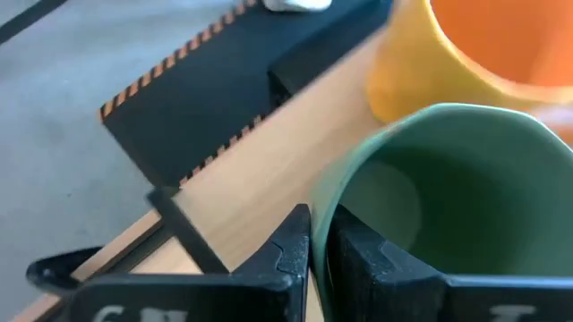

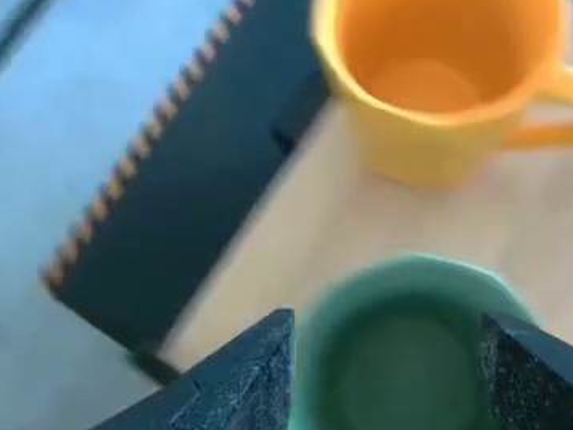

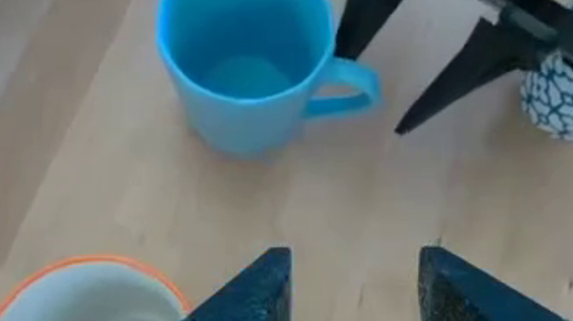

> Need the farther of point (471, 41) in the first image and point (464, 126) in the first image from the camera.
point (471, 41) in the first image
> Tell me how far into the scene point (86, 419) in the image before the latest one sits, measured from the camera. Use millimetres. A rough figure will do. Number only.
1242
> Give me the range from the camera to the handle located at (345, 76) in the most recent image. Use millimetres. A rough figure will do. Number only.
301
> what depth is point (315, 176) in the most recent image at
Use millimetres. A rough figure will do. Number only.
358
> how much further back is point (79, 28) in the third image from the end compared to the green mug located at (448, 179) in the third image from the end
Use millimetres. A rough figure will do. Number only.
1084
